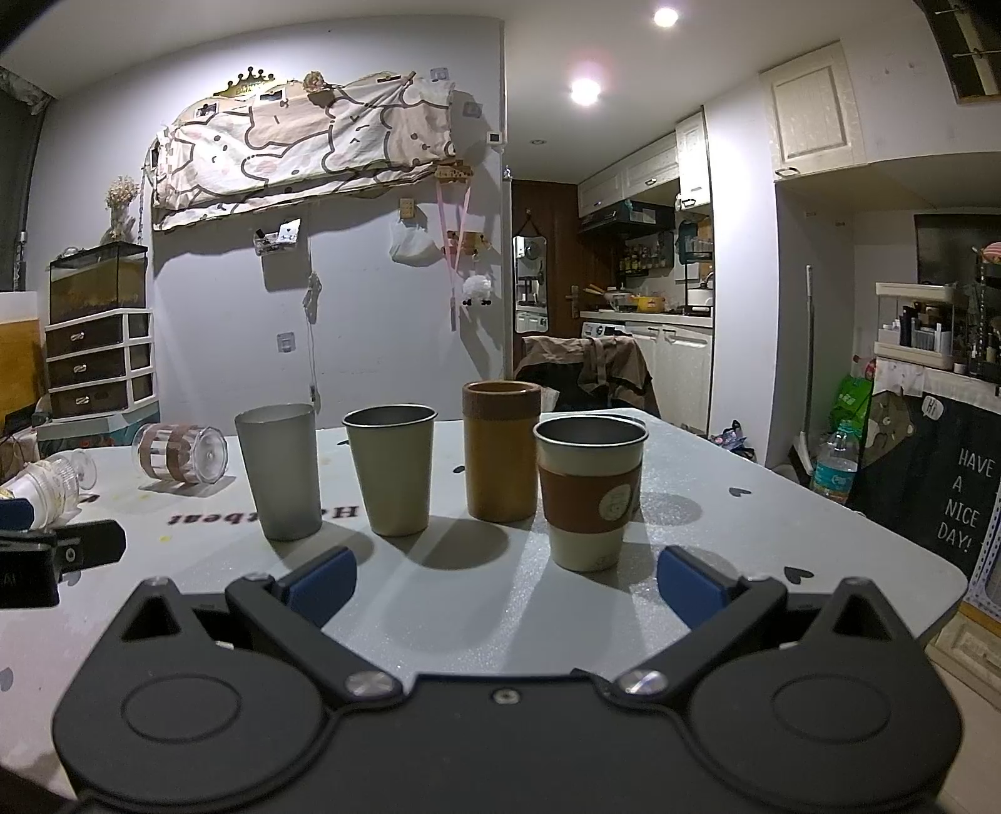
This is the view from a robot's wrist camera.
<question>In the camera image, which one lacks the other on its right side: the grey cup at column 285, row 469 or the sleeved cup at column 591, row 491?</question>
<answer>The sleeved cup</answer>
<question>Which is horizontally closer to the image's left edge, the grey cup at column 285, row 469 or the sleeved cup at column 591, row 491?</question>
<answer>The grey cup</answer>
